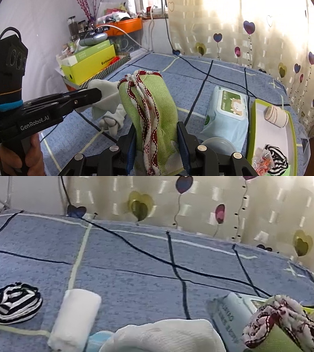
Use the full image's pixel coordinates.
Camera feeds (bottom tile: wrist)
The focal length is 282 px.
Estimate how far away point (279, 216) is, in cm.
65.5
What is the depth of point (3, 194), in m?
0.590
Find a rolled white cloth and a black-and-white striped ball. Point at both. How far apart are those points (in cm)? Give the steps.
Rolled white cloth: at (76, 321), depth ≈ 30.1 cm
Black-and-white striped ball: at (12, 303), depth ≈ 28.9 cm
Offset across the image ≈ 7.8 cm
Depth offset = 30.1 - 28.9 = 1.2 cm
Total distance = √(offset across the image² + depth offset²) = √(7.8² + 1.2²) = 7.9 cm
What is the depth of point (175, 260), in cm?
54.5
